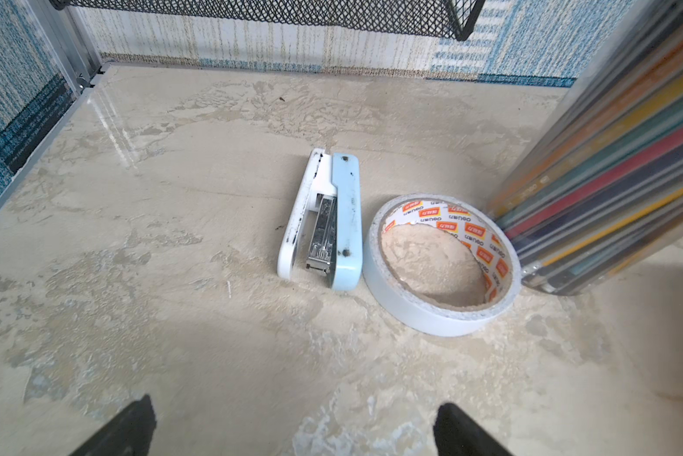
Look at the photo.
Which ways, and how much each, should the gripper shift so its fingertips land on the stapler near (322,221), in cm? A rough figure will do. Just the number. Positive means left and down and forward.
[-2, -2, 12]
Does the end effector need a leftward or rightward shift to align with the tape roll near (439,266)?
right
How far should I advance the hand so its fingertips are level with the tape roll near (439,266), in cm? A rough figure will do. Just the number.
11
